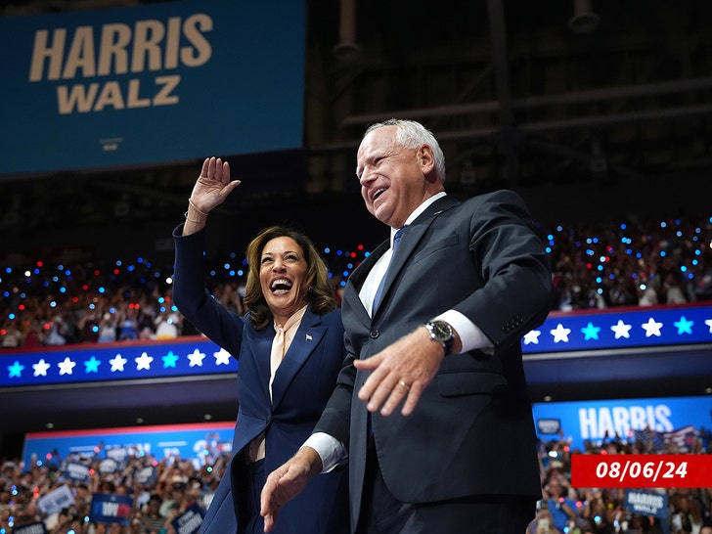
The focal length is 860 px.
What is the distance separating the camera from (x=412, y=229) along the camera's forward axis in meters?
1.70

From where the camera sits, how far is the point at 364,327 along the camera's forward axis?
5.37ft

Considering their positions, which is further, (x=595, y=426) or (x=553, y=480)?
(x=595, y=426)

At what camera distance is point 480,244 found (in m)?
1.53

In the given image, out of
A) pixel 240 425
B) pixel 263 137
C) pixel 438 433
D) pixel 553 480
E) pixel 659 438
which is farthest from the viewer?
pixel 263 137

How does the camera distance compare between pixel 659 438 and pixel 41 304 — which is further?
pixel 41 304

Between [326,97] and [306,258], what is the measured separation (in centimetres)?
1196

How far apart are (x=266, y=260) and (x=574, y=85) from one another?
12018 millimetres

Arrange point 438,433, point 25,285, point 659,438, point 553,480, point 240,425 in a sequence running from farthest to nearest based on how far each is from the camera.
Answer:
point 25,285 > point 659,438 > point 553,480 > point 240,425 > point 438,433

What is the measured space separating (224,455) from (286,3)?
223 inches

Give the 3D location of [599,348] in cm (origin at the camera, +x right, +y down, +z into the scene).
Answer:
(241, 81, 858)

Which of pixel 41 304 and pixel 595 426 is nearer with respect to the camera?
pixel 595 426

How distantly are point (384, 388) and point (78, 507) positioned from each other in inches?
286

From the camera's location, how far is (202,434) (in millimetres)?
10523

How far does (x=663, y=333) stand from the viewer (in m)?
8.38

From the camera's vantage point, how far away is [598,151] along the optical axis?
40.0 ft

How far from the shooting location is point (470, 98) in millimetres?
13922

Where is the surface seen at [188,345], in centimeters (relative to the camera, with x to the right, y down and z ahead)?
(-183, 86, 941)

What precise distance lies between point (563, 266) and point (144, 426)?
18.8ft

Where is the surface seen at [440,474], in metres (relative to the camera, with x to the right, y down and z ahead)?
(0.13, 0.33, 1.38)

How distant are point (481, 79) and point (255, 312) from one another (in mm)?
10744

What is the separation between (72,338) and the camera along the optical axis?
10195 millimetres

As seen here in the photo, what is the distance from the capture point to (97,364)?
31.5 ft
